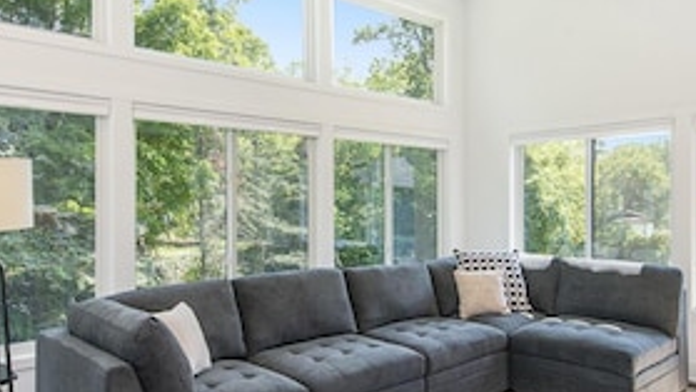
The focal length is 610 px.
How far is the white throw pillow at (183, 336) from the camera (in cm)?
308.4
